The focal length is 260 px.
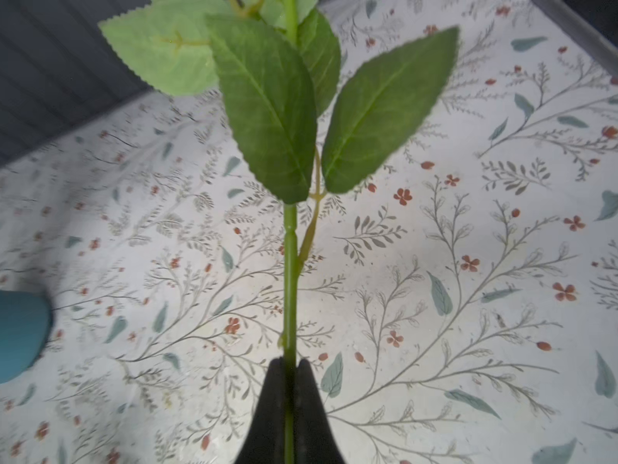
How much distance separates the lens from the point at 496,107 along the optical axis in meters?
0.273

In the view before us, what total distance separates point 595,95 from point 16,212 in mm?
778

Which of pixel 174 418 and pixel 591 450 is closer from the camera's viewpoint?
pixel 591 450

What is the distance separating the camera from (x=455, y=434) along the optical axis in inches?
7.81

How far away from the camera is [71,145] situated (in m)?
0.426

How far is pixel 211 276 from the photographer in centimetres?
28.3

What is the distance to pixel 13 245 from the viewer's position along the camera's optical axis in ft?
1.240

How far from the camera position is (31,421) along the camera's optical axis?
274 mm

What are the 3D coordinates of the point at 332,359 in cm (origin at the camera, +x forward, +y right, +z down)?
(23.1, 2.0, 10.4)

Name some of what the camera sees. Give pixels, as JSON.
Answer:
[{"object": "slim green rose stem", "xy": [289, 281]}]

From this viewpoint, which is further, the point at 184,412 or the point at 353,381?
the point at 184,412

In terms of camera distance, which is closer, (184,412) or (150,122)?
(184,412)

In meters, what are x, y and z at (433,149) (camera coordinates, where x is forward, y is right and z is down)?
(0.274, 0.126, -0.079)

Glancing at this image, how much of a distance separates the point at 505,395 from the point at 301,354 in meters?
0.154

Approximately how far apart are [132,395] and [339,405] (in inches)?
8.37

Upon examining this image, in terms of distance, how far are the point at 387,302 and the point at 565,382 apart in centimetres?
12.2

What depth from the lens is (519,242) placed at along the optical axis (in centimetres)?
22.9

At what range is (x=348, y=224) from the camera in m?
0.267
